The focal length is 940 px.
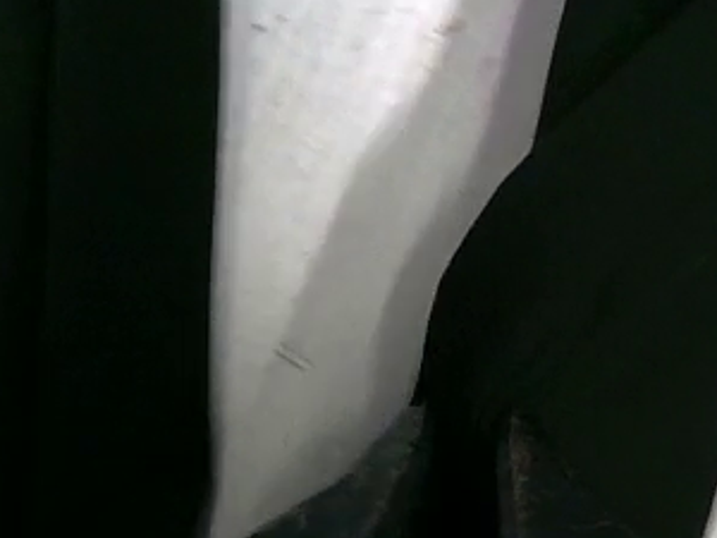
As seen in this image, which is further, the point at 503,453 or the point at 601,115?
the point at 601,115

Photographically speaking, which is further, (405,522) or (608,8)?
(608,8)

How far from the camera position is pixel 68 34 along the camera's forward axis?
0.496 feet

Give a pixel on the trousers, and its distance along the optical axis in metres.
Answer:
(711, 106), 0.175 metres

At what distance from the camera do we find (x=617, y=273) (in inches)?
6.83

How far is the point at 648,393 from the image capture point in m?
0.19

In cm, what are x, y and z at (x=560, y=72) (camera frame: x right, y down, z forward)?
(3.8, -3.7, 17.5)

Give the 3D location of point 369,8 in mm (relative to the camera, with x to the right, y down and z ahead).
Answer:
(2, -45, 167)

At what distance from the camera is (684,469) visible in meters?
0.19

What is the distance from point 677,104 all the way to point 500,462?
9.0 centimetres

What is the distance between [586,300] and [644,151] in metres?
0.03

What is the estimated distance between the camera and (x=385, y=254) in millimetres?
176

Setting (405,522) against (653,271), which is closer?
(405,522)

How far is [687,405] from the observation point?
0.19 m

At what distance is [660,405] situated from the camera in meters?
0.19

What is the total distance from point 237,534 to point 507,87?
9.8cm

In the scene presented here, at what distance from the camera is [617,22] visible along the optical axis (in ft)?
0.57

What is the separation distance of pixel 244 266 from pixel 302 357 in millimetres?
20
